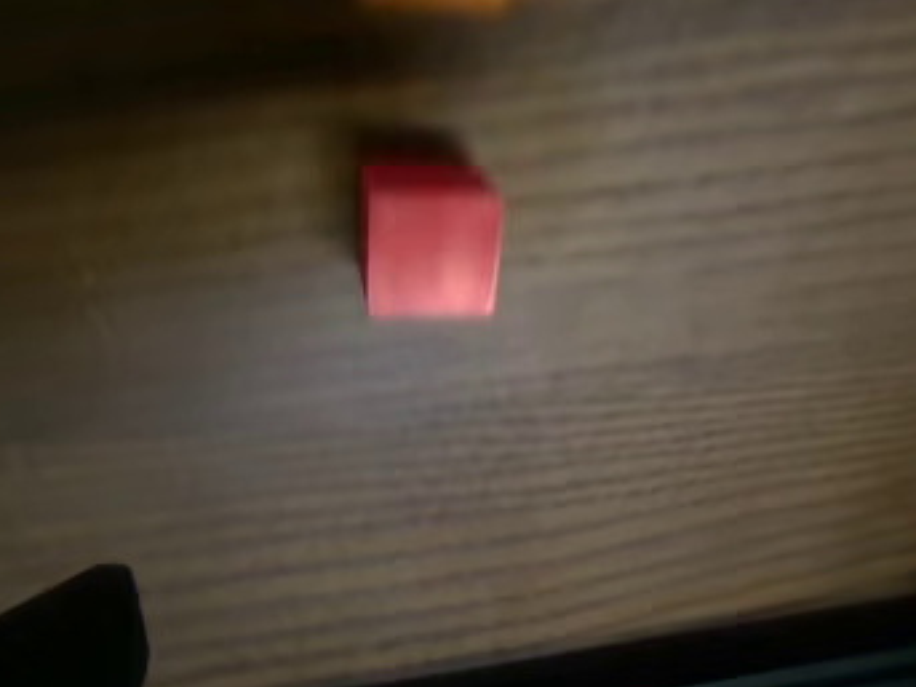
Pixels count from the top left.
Q1. To close up the space between the gripper and the pink-red cube at <428, 236>, which way should the gripper move sideways?
a. right
b. left
A1. b

Q2. As seen in this image, should the gripper go down or up to line up with the pink-red cube at <428, 236>?
a. up
b. down
A2. a

